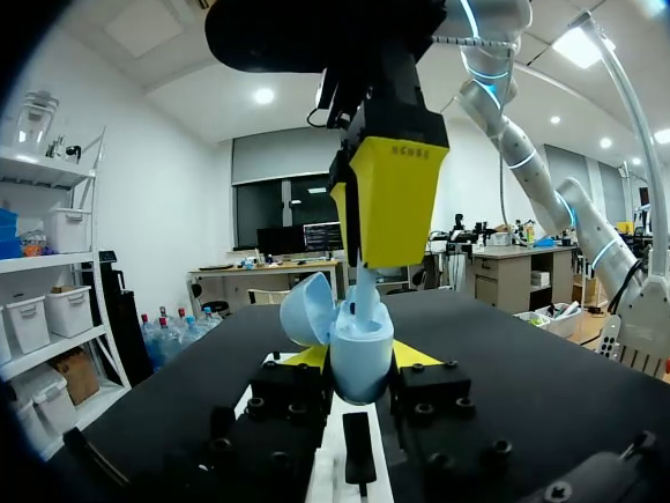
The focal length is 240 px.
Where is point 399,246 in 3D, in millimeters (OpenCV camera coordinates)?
(19, -1, 70)

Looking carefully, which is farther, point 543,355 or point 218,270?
point 218,270

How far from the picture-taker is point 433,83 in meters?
1.862

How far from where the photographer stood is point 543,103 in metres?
1.613

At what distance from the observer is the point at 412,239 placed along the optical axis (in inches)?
2.74

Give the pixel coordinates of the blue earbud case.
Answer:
[359,338]

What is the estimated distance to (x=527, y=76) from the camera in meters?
1.307

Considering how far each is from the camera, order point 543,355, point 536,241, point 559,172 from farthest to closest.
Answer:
point 559,172 > point 536,241 > point 543,355

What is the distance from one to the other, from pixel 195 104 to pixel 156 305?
79.21 inches

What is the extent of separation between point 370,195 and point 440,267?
2672mm

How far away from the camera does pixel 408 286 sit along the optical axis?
7.948ft

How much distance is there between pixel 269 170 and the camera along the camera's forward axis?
2.976 m

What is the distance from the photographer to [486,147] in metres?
2.559

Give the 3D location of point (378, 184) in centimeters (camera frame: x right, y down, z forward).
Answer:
(1.1, -1.7, 6.1)

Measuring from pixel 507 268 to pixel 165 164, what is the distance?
3309mm

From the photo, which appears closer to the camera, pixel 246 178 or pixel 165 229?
pixel 165 229

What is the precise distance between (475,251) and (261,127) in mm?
2819

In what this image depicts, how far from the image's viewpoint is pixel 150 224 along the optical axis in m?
1.782
